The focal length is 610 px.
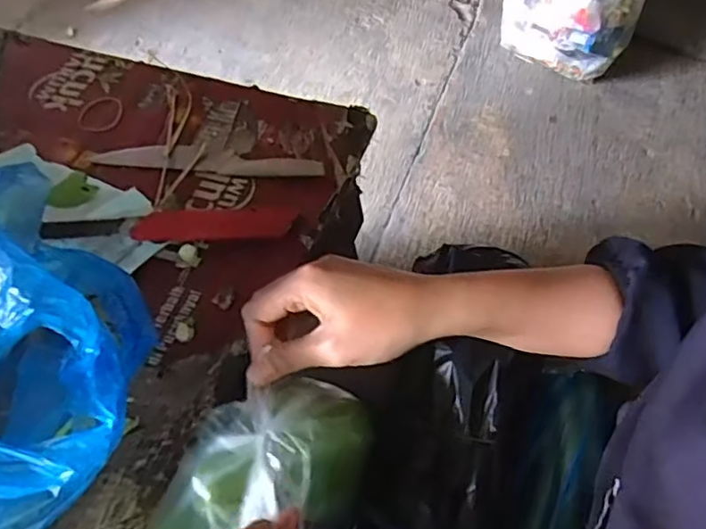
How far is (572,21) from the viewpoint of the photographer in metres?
1.316

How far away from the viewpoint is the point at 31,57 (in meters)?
0.716

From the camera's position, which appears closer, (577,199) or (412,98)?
(577,199)

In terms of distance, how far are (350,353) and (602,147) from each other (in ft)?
3.832

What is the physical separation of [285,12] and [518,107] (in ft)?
2.280

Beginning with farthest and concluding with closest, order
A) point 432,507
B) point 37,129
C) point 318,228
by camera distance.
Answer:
point 37,129, point 318,228, point 432,507

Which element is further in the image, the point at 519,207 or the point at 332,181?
the point at 519,207

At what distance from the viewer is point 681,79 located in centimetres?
139.2

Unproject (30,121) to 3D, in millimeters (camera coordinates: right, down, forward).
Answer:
(-314, -147, 663)

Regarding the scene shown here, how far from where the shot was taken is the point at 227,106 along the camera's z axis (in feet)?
2.133

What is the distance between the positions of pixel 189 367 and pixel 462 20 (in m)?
1.404

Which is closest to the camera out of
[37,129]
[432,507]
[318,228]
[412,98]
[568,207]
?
[432,507]

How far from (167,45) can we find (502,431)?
1.569m

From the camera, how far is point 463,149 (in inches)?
54.92

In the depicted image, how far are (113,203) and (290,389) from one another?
28.7 centimetres

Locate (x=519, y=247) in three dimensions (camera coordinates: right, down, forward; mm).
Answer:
(360, -38, 1267)

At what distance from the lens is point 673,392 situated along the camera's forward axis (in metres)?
0.257

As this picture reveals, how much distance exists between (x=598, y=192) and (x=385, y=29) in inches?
29.44

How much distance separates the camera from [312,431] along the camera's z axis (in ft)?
1.237

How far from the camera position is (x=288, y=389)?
39.5 centimetres

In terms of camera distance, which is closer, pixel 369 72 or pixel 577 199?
pixel 577 199

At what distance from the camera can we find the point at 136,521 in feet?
1.526

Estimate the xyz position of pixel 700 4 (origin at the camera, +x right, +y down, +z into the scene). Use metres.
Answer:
(0.894, -0.671, 1.390)
